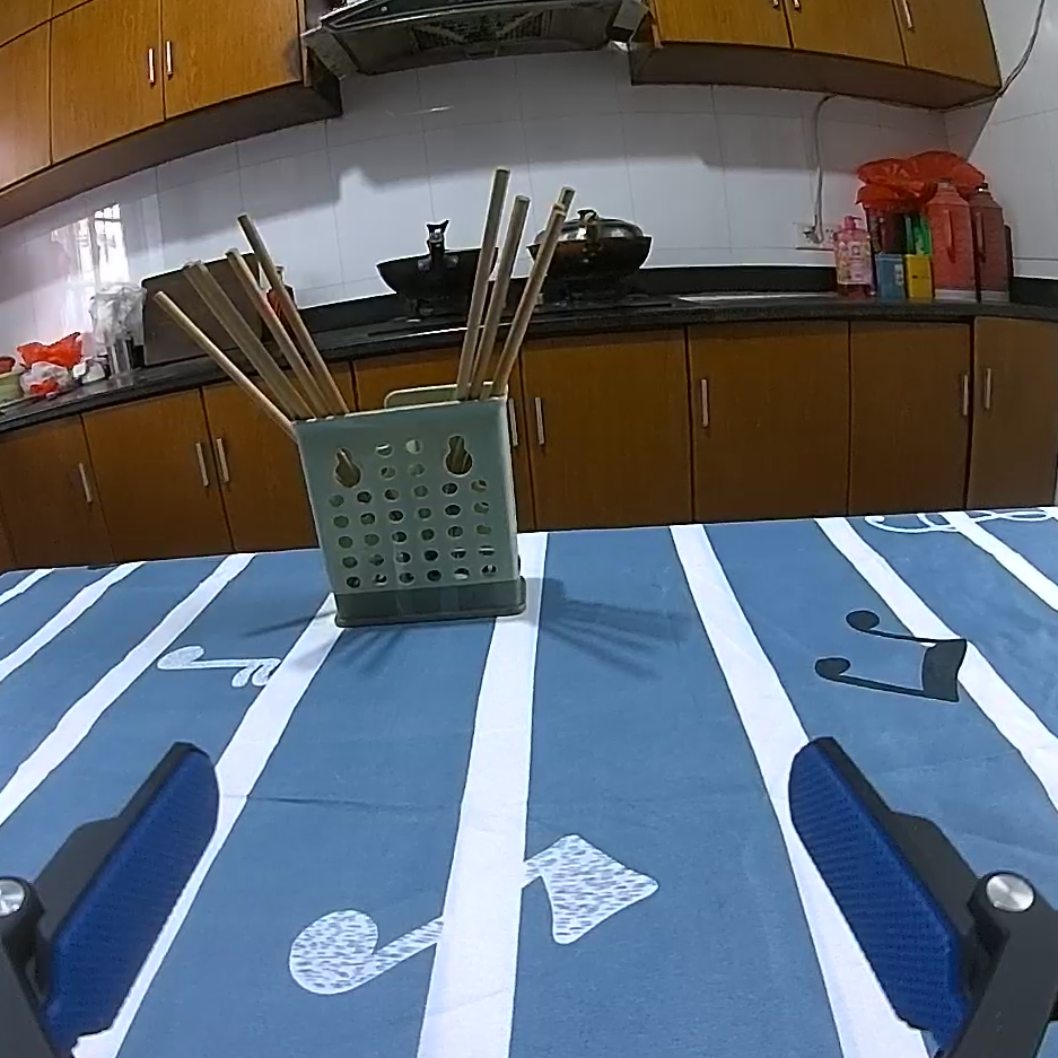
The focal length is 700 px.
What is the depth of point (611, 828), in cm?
26.5
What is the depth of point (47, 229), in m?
1.872
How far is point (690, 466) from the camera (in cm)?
158.8
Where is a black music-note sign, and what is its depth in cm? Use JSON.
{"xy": [944, 655], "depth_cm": 34.4}
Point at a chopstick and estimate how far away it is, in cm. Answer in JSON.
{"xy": [291, 430], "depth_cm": 41.5}
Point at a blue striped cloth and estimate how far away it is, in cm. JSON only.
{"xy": [505, 986], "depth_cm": 19.8}
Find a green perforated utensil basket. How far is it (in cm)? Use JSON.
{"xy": [410, 487], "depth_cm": 42.4}
